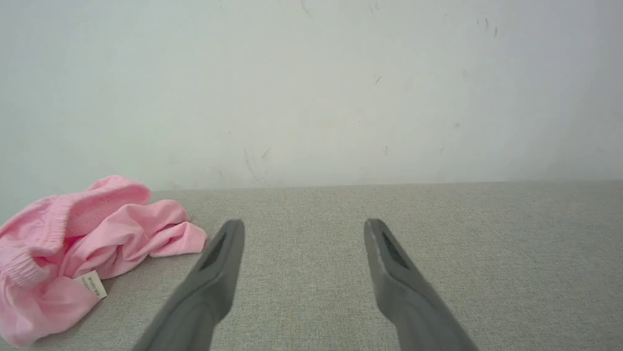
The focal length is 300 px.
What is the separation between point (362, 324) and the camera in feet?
0.757

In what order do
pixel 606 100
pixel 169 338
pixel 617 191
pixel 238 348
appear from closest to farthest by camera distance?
pixel 169 338
pixel 238 348
pixel 617 191
pixel 606 100

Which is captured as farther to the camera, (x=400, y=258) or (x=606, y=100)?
(x=606, y=100)

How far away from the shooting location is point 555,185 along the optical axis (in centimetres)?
43.1

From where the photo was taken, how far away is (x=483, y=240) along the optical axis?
0.316 metres

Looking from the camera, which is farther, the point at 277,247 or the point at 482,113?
the point at 482,113

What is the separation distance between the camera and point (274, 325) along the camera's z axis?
234mm

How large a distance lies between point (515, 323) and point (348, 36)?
0.442 metres

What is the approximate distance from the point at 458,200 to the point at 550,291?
0.163m

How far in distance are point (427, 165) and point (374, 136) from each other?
0.420 ft

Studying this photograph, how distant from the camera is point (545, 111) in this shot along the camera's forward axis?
1.793 ft

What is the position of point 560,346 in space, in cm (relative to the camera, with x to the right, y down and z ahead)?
(18.8, 12.8, 20.6)

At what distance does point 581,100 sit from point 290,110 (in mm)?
526

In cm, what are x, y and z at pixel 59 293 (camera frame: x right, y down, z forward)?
(-21.3, 9.8, 24.2)

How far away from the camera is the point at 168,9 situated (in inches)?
18.81

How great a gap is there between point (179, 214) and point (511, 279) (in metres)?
0.356

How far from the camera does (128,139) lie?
0.577m

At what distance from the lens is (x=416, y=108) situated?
1.800 feet

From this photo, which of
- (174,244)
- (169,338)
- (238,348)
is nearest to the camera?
(169,338)

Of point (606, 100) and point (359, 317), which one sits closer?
point (359, 317)

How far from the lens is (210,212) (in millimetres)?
393

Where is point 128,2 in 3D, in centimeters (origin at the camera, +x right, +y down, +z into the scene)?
(-27.5, -26.0, 47.3)

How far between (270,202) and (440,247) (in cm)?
22.2
